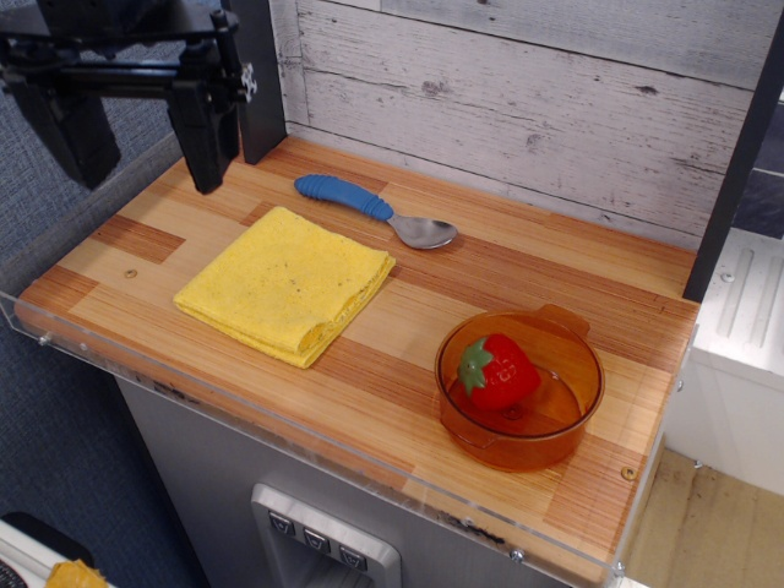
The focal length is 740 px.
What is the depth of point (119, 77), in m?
0.268
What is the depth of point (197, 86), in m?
0.254
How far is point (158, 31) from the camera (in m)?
0.248
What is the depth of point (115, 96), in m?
0.274
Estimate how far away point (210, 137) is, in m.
0.269
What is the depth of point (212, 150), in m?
0.273
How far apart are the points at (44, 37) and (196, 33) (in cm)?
5.5
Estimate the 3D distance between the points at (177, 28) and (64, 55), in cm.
6.4
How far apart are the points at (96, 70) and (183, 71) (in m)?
0.040
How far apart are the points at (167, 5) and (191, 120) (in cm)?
4.1
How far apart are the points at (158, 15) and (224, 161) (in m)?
0.060
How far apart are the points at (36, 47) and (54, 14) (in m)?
0.035
